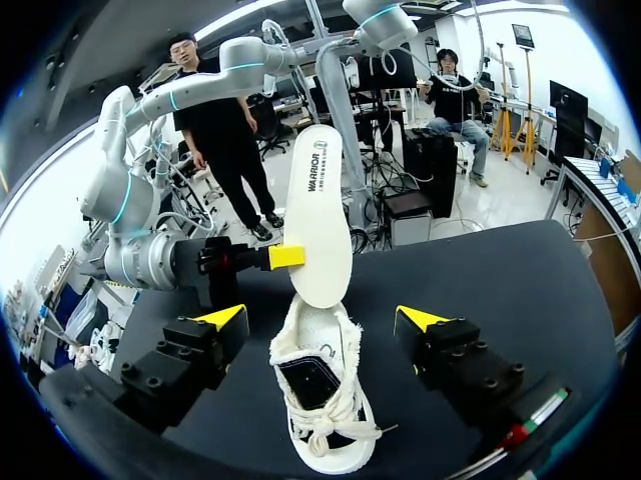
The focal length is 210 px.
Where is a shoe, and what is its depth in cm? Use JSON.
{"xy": [321, 399], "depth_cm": 15.3}
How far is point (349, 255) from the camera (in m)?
0.239
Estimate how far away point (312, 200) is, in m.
0.248
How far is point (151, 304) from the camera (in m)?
0.402
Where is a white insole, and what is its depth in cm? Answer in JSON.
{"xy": [321, 219], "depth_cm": 24.6}
